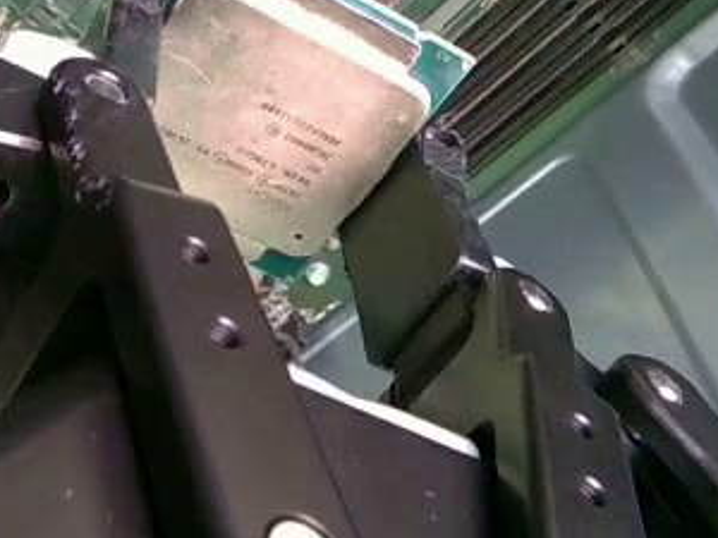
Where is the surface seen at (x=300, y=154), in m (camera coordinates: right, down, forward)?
(-0.009, -0.018, 0.148)

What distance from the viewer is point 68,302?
0.300 feet

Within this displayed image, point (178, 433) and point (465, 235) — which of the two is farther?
point (465, 235)

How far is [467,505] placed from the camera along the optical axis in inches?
3.71

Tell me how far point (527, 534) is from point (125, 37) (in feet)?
0.263

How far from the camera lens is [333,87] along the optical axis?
0.140 meters

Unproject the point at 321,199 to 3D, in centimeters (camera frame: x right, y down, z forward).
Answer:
(-0.6, -1.1, 15.5)

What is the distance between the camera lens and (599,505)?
0.095m

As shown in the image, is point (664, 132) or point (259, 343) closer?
point (259, 343)

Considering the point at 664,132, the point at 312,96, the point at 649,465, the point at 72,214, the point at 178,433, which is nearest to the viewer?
the point at 178,433

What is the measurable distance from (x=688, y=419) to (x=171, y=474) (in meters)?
0.071

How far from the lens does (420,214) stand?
0.144 m

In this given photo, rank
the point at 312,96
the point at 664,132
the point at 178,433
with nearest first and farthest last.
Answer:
the point at 178,433
the point at 312,96
the point at 664,132

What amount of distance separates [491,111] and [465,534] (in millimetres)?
209

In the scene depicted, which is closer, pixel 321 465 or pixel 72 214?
pixel 321 465

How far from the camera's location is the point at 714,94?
0.868 feet

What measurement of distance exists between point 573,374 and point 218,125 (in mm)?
63

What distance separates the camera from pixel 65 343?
3.67 inches

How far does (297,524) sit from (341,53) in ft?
0.277

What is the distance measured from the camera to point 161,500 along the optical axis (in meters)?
0.070

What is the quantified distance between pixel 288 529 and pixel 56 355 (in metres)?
0.039

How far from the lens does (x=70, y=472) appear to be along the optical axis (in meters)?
0.069

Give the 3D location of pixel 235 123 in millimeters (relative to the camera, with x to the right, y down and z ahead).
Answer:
(-19, -22, 144)
